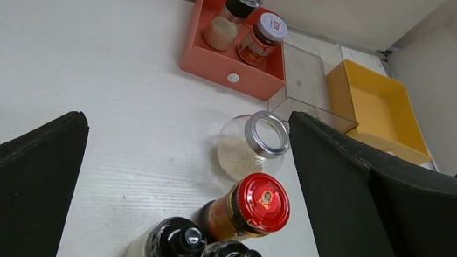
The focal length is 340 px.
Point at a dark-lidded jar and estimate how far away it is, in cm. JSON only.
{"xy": [166, 254], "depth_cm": 32.4}
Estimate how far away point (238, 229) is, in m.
0.38
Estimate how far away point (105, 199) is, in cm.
43.7
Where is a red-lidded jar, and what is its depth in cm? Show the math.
Pixel: (255, 209)
Endpoints: (231, 189), (258, 236)
Span in pixels = √((258 - 231)² + (236 - 189)²) = 54 px
Real span ≈ 5.6 cm
Distance = focal length × real span / span in pixels = 340 × 5.6 / 54 = 35.3 cm
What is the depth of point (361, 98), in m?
0.79
